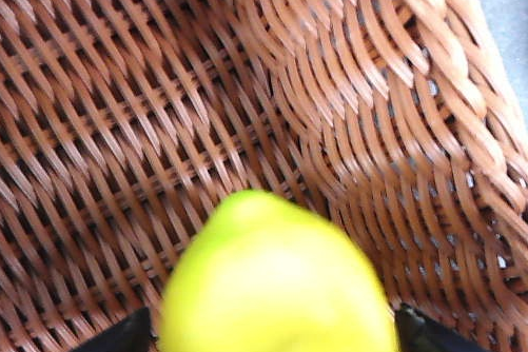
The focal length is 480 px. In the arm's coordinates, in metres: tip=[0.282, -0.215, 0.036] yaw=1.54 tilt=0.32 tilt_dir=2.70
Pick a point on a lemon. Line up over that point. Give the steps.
Lemon: pixel (281, 339)
Spot straight below the gripper: (274, 322)
Gap right in the image ≈ -0.003 m
Gap up in the image ≈ 0.006 m (measured parallel to the ground, though from here the point appears below the landing spot)
Image right, in the arm's axes = (cos(yaw), sin(yaw)) = (cos(1.54), sin(1.54)) = (0.031, 1.000)
Image up, in the arm's axes = (-sin(yaw), cos(yaw)) = (-1.000, 0.031)
Move = gap right × image right + gap up × image up = -0.003 × (0.031, 1.000) + 0.006 × (-1.000, 0.031) = (-0.006, -0.003) m
Target = tip + move = (0.282, -0.215) + (-0.006, -0.003) = (0.276, -0.218) m
Distance to move = √((-0.006)² + (-0.003)²) = 0.007 m
Lined up to begin with (within 0.02 m)? 0.007 < 0.02, so yes
